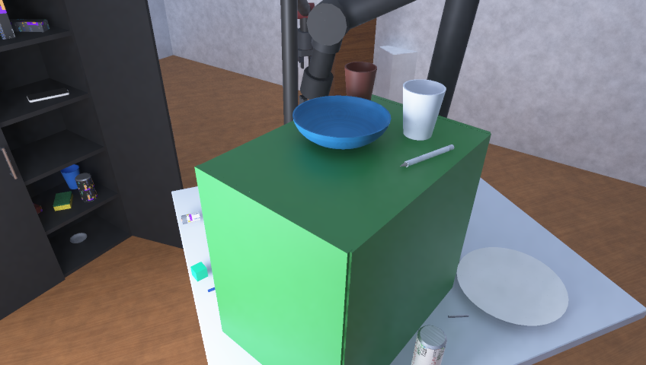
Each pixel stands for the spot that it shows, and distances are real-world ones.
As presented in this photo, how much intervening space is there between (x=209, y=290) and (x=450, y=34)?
0.819 metres

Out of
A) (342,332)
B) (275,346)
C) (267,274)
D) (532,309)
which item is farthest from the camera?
(532,309)

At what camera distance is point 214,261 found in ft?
2.781

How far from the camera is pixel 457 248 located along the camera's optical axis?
987mm

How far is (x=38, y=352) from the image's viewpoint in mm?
1696

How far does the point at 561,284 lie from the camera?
1082 mm

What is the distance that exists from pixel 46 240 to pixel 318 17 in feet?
5.111

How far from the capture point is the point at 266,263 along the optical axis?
71.9cm

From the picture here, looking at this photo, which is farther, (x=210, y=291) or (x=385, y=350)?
(x=210, y=291)

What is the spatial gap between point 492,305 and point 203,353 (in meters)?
1.141

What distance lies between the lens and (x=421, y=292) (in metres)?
0.895

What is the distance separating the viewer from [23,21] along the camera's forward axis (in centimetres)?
165.2

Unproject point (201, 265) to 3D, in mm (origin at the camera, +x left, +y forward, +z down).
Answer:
(300, 1099, 206)

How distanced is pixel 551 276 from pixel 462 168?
20.28 inches

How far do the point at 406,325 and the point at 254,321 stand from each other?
0.998 ft

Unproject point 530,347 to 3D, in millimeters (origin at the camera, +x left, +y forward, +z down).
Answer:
(-443, 952, 354)

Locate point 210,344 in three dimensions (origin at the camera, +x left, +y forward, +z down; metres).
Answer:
(0.238, 0.945, 0.345)

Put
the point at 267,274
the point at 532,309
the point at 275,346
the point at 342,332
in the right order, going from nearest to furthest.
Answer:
1. the point at 342,332
2. the point at 267,274
3. the point at 275,346
4. the point at 532,309

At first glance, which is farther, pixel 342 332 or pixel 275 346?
pixel 275 346

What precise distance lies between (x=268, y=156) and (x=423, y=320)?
521 mm

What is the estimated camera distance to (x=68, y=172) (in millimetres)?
2134

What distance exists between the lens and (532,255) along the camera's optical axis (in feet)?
3.909

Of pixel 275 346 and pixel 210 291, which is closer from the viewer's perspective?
pixel 275 346
